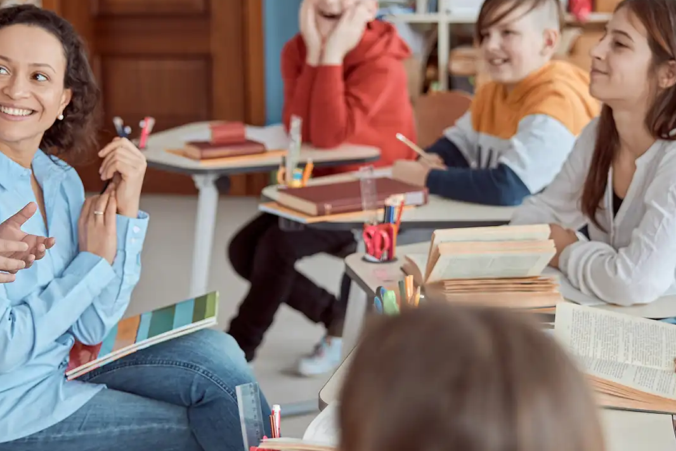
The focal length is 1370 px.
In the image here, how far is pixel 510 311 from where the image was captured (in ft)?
3.04

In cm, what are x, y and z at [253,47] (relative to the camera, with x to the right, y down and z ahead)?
(-38, -79, 612)

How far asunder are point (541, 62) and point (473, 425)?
285 cm

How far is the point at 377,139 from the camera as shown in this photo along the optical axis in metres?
3.99

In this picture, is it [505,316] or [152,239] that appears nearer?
[505,316]

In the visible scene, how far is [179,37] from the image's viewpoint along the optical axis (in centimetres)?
619

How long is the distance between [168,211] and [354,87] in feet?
7.11

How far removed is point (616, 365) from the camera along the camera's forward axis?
2040 millimetres

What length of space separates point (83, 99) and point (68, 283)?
0.43 meters

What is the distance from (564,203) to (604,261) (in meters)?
0.53

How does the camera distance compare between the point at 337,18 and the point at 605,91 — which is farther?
the point at 337,18

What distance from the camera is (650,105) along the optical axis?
2775mm

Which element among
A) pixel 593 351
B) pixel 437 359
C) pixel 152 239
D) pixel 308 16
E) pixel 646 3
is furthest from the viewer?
pixel 152 239

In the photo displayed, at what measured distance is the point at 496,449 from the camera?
0.85m

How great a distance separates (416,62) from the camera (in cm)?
562

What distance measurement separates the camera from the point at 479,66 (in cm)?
421

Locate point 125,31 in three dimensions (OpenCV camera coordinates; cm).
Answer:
(-96, -88, 620)

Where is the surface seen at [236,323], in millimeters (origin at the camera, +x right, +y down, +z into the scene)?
(-294, 282, 3953)

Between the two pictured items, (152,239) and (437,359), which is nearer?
(437,359)

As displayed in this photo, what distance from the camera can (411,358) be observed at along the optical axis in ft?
2.83

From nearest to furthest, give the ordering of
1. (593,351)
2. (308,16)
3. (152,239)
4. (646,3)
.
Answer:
(593,351)
(646,3)
(308,16)
(152,239)

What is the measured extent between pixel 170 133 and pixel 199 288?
1.60 ft

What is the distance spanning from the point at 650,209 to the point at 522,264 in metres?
0.32
